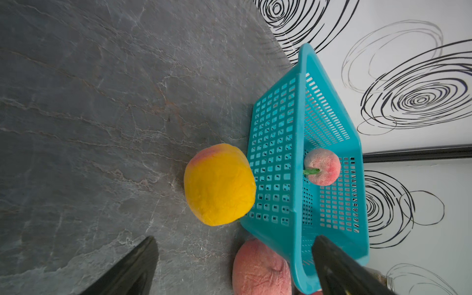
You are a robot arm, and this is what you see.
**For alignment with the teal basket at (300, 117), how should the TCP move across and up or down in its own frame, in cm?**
The gripper should go 7.1 cm to the right and 3.7 cm up.

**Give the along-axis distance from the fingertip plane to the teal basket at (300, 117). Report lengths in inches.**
4.3 in more.

